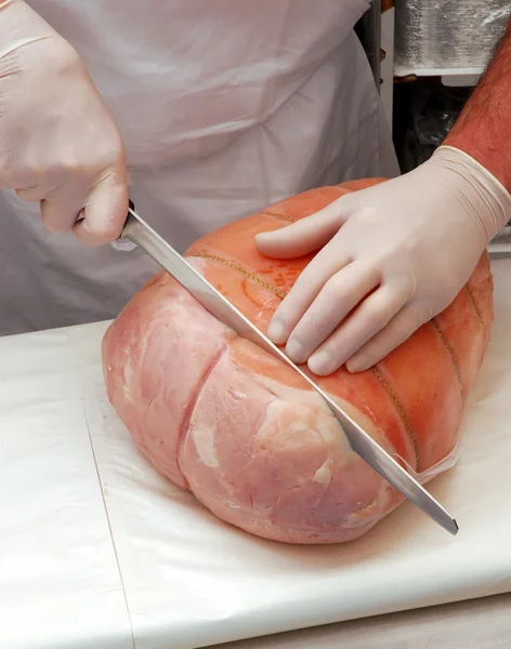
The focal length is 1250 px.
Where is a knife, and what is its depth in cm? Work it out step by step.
Pixel: (257, 338)
Edge pixels: (127, 217), (455, 529)
Span in pixels = √((455 - 127)² + (529 - 217)²) = 453 px
Actual span ≈ 32.5 cm
Depth = focal length × actual span / span in pixels = 1250 × 32.5 / 453 = 89.7 cm
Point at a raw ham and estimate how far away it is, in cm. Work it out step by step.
Pixel: (272, 406)
Edge pixels: (103, 360), (457, 425)
Span in pixels = √((457 - 103)² + (425 - 360)²) = 360 px
Actual span ≈ 26.2 cm
Depth = focal length × actual span / span in pixels = 1250 × 26.2 / 360 = 91.0 cm
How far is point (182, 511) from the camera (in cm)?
96.0
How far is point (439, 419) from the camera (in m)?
0.922
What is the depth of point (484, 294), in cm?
101.8
